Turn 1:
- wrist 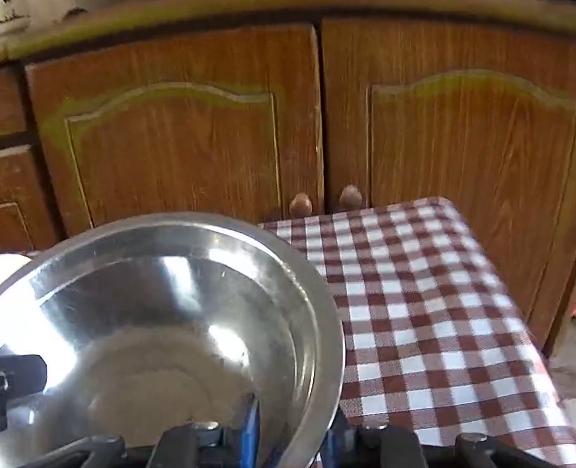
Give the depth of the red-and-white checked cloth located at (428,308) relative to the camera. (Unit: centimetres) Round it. 35
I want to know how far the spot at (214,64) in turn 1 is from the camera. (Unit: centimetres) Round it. 49
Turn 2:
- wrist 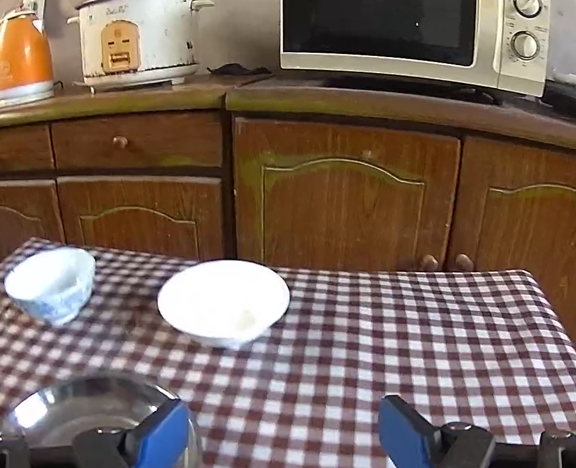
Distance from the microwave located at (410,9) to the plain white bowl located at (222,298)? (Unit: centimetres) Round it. 55
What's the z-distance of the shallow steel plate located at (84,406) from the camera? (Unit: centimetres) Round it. 41
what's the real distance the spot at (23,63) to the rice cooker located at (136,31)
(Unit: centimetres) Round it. 33
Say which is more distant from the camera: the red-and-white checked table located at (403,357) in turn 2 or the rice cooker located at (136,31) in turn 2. rice cooker
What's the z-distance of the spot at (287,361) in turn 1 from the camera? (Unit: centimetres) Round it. 15
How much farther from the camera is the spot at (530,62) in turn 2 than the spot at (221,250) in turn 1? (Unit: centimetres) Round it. 48
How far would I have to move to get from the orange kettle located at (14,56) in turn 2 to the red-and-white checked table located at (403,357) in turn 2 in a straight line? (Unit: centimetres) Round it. 105
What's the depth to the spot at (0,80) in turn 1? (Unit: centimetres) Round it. 51
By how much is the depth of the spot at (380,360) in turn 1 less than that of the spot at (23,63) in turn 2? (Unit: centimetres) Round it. 60
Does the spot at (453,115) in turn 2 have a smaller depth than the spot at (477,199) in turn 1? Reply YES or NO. NO
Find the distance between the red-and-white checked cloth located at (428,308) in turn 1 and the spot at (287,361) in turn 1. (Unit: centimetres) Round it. 23
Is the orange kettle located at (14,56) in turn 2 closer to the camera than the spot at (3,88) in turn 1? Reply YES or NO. NO
